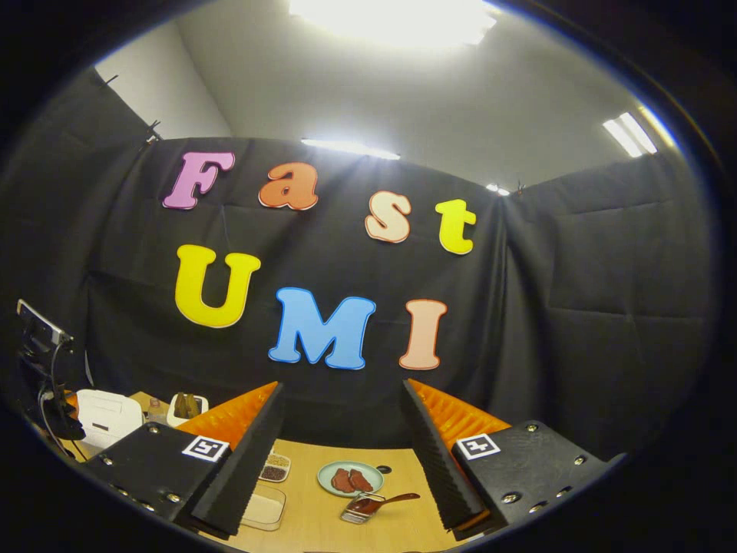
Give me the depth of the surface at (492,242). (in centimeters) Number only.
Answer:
103.5
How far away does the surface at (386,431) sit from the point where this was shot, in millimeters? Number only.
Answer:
789
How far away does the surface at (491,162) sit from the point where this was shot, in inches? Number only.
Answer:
94.7
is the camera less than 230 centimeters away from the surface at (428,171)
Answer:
Yes.
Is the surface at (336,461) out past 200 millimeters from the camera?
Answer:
Yes.
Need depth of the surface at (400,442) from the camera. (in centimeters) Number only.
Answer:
78.7
